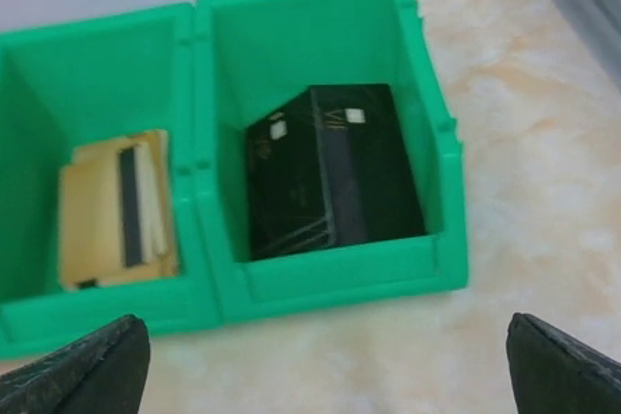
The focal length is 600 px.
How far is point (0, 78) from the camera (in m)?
0.331
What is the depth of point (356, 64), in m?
0.372
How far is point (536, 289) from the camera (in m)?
0.316
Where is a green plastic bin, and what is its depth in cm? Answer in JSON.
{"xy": [328, 31], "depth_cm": 35.5}
